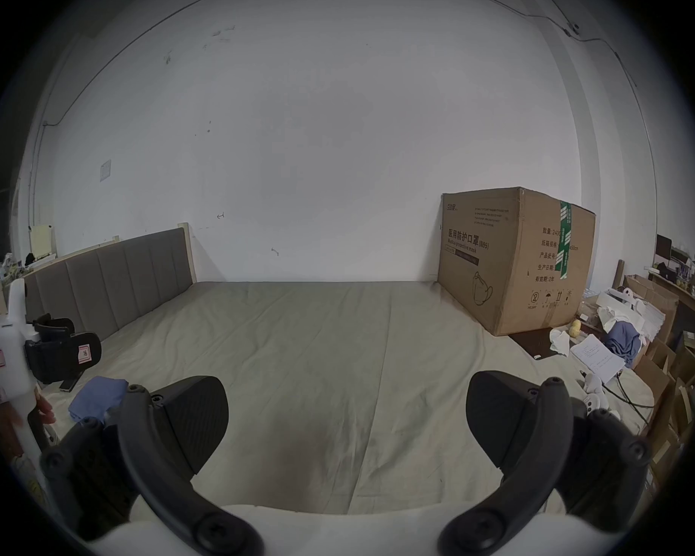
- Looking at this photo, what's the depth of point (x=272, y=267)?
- Depth: 1.176 meters.
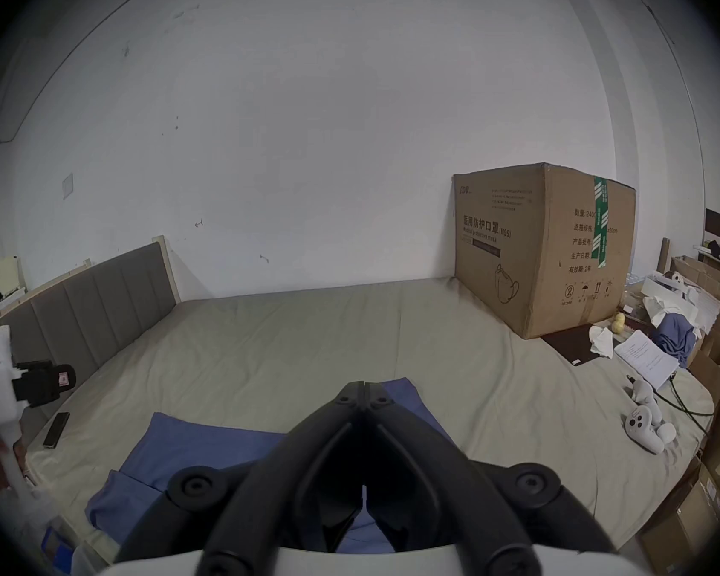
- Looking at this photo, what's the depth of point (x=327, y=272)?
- Depth: 1.147 meters.
